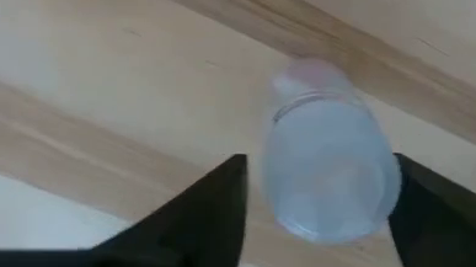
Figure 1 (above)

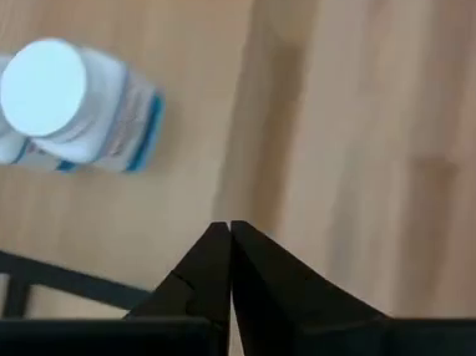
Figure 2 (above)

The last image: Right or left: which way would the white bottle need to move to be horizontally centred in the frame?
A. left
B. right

B.

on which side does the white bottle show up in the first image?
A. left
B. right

B.

